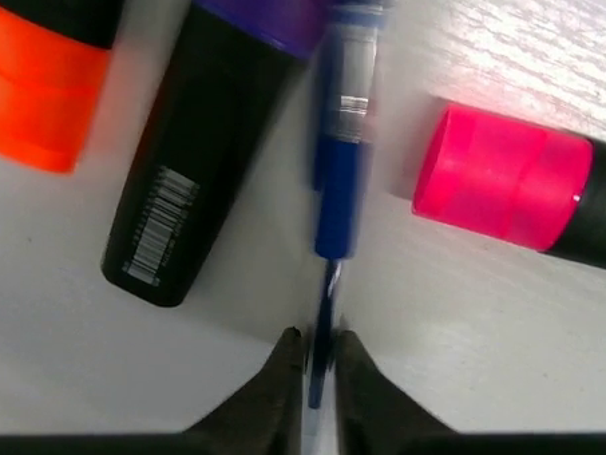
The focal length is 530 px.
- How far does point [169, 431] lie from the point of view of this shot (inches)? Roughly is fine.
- around 7 in
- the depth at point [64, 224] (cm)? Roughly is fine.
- around 15 cm
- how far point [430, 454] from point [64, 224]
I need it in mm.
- around 132 mm
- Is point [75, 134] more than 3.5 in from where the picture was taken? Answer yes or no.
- yes
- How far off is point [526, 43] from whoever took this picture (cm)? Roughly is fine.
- around 12 cm
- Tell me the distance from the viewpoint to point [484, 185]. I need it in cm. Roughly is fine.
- around 11 cm
